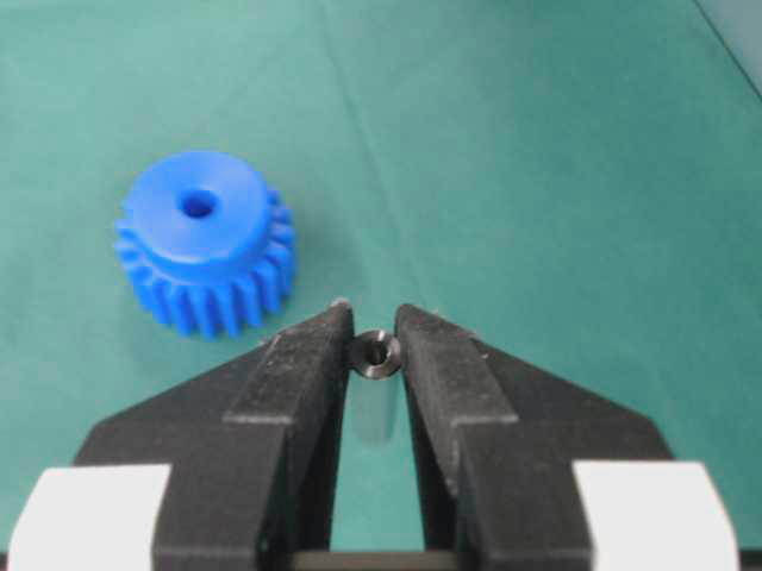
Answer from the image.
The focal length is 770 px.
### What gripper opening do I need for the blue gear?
6 centimetres.

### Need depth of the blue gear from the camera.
27 centimetres.

